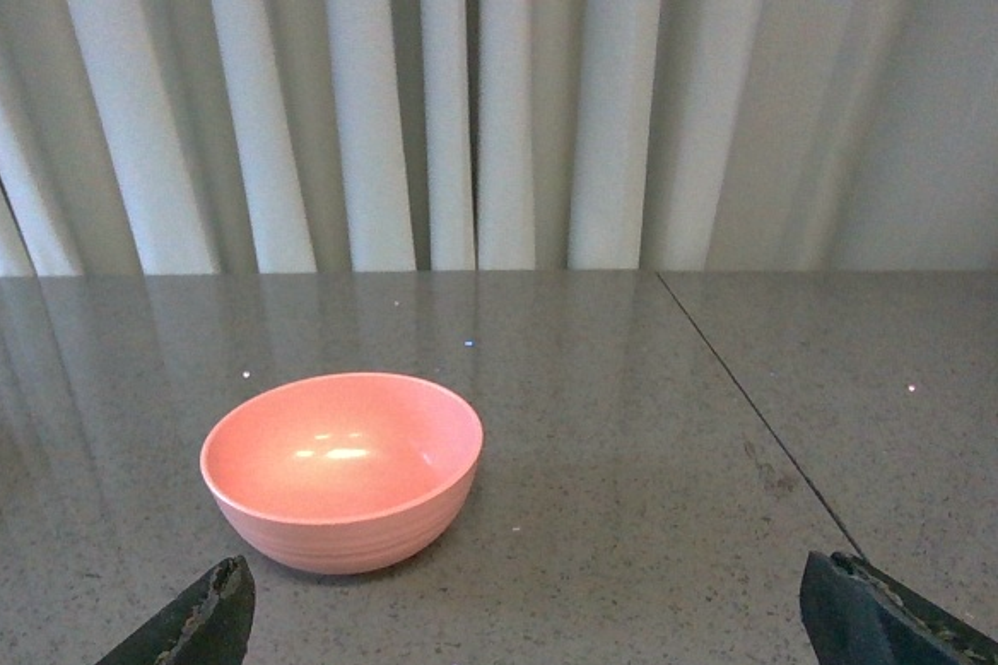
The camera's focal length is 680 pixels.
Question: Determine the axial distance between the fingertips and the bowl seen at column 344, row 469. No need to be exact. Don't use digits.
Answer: Twenty-four centimetres

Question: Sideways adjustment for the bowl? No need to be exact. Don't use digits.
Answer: Left by seven centimetres

